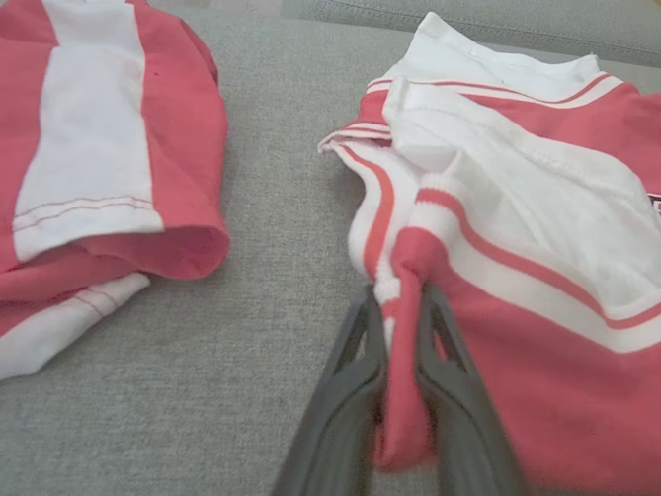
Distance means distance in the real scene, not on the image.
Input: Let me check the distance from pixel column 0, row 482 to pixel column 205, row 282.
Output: Around 79 mm
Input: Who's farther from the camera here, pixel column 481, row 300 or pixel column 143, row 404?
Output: Pixel column 143, row 404
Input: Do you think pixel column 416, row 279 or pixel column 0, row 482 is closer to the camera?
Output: Pixel column 416, row 279
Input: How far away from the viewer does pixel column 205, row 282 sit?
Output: Around 178 mm
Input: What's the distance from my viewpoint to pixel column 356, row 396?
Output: Around 75 mm
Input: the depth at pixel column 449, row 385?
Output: Around 74 mm
